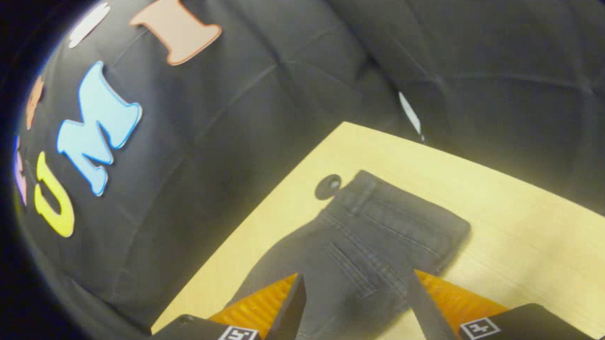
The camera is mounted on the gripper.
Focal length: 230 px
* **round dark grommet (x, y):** (328, 186)
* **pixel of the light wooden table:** (519, 238)
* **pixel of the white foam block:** No white foam block in this image
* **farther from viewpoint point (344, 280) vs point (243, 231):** Point (243, 231)
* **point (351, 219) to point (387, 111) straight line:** 54 cm
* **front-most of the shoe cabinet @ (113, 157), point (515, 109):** Not in this picture
